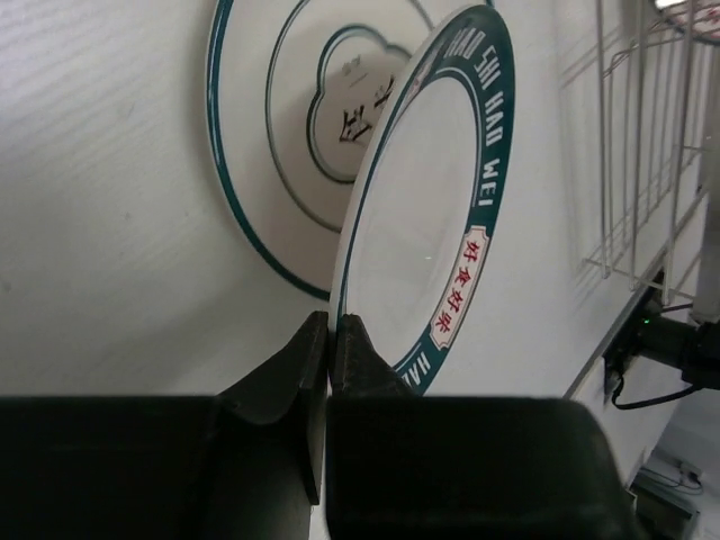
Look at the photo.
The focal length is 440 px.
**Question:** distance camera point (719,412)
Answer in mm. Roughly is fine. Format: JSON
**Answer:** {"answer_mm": 1648}

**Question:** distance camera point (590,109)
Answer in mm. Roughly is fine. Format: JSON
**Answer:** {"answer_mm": 369}

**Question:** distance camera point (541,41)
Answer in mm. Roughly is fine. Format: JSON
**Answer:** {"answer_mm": 298}

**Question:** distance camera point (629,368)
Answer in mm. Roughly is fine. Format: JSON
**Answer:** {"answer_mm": 654}

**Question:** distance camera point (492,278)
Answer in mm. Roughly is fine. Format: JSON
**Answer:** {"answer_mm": 336}

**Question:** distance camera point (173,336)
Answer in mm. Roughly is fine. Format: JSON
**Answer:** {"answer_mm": 182}

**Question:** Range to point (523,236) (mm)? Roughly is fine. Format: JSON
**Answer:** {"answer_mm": 351}

